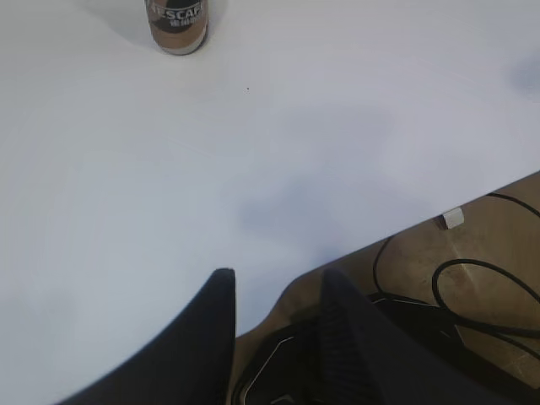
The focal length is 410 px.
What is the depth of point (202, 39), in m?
0.420
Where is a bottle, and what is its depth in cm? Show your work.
Position in the image: (179, 21)
Edge pixels: (150, 27), (207, 27)
Apparent size = 207 - 150 = 57 px
Real size ≈ 5.3 cm
Distance = focal length * real size / apparent size = 410 * 5.3 / 57 = 38.1 cm
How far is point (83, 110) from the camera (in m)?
0.396
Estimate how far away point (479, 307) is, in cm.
113.3
